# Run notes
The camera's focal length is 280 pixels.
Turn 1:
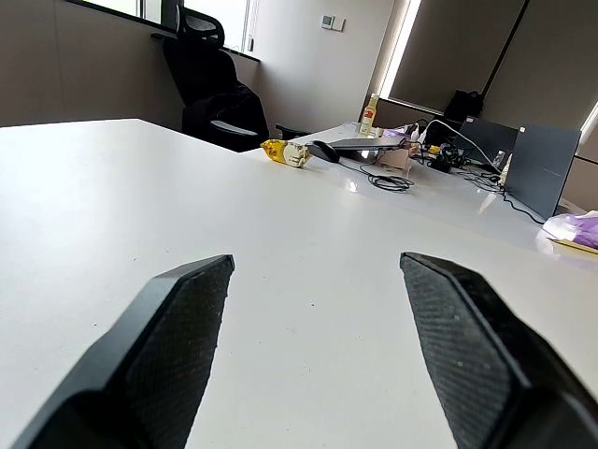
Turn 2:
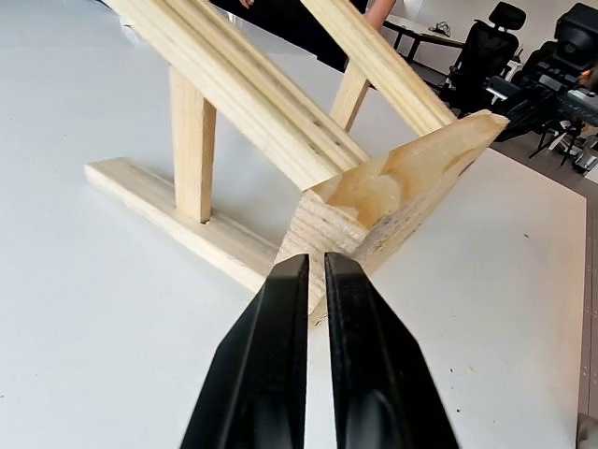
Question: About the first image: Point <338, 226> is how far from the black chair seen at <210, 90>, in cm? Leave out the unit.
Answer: 141.3

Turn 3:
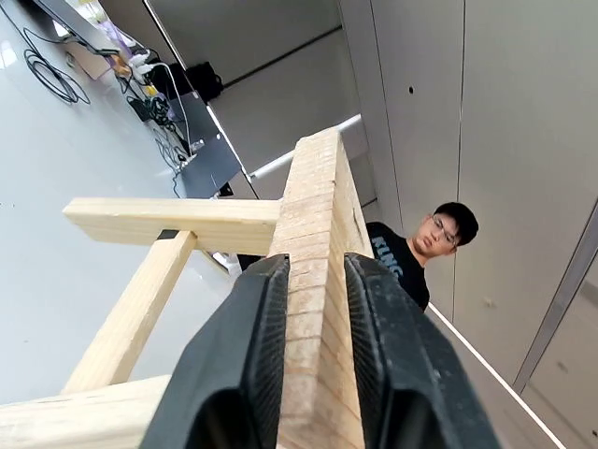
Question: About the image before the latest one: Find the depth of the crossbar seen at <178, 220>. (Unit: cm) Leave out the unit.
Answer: 21.6

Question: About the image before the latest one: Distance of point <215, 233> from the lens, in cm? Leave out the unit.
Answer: 21.6

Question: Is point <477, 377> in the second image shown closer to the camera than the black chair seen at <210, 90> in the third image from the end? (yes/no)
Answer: Yes.

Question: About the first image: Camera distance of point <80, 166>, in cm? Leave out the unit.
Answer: 35.3

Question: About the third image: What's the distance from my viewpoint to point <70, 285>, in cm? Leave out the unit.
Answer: 31.7

